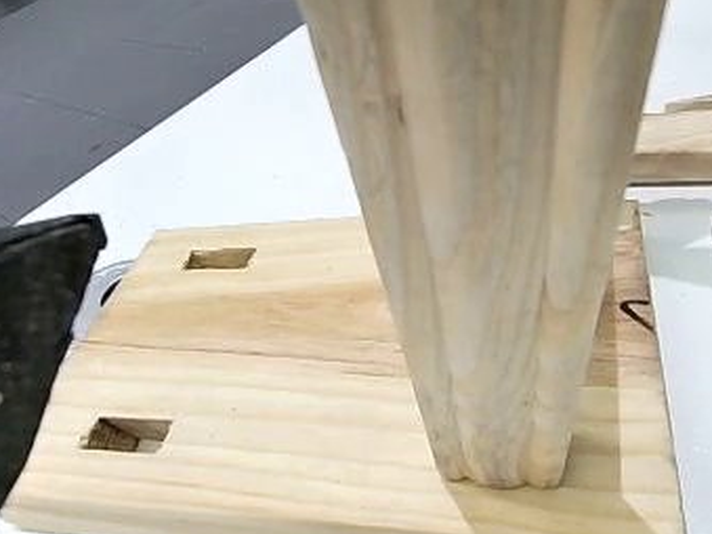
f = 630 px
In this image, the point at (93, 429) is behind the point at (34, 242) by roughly 13.7 cm.
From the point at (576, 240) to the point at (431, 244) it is 2.2 cm.
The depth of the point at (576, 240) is 9.1 cm.
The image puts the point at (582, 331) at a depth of 10.9 cm.
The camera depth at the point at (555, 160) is 8.0 cm.
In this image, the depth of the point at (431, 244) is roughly 9.5 cm.
